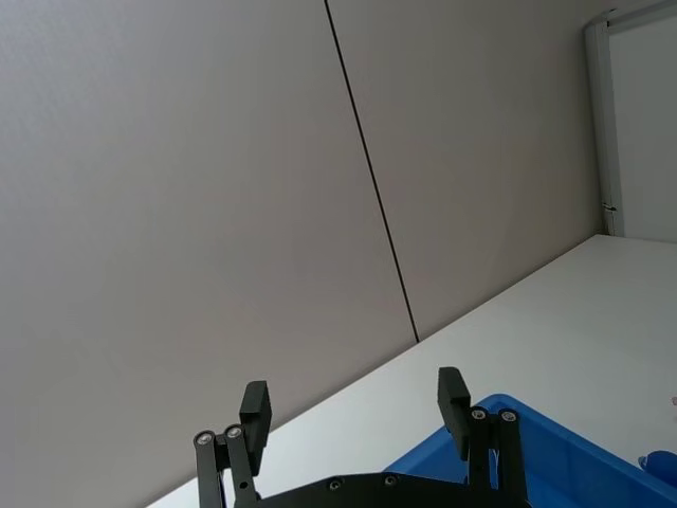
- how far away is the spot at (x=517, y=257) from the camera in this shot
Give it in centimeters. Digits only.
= 68
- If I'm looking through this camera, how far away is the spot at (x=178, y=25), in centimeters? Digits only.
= 40
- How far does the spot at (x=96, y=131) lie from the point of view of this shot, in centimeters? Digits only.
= 39
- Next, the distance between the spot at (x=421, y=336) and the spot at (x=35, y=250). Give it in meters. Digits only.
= 0.48
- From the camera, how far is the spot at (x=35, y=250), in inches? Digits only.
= 15
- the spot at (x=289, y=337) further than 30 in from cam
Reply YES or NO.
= NO
